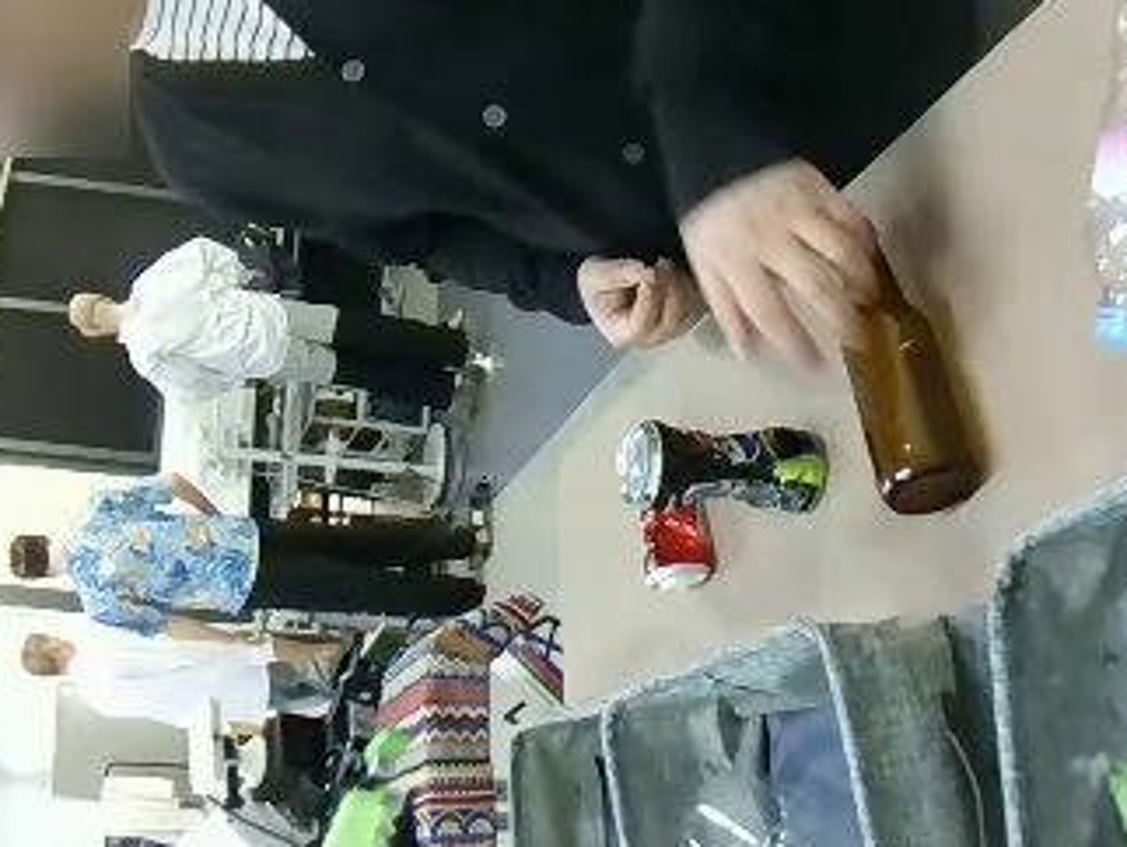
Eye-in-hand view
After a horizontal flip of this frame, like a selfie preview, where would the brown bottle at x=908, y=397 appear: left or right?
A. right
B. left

B

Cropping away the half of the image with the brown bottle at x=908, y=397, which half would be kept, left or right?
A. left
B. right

A

